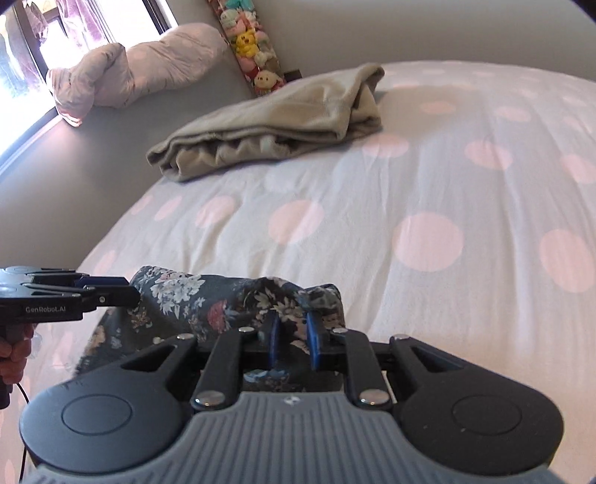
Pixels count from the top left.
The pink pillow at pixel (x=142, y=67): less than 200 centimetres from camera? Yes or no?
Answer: Yes
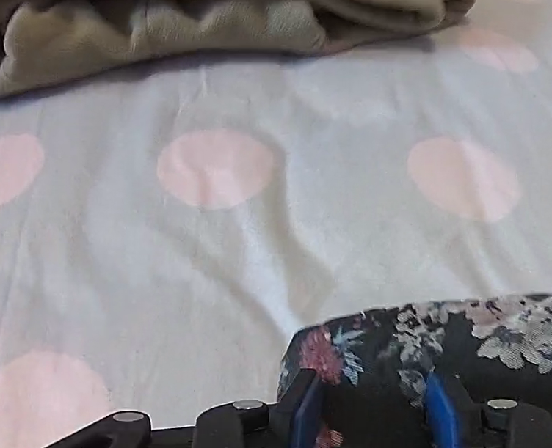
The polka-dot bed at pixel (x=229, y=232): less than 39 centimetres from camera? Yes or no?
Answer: Yes
